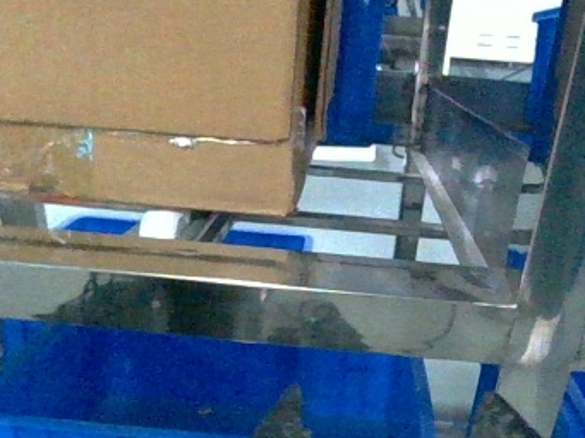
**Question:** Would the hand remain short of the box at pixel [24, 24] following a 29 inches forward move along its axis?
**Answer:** Nope.

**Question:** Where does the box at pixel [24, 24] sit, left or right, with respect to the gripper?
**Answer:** Hmm, left.

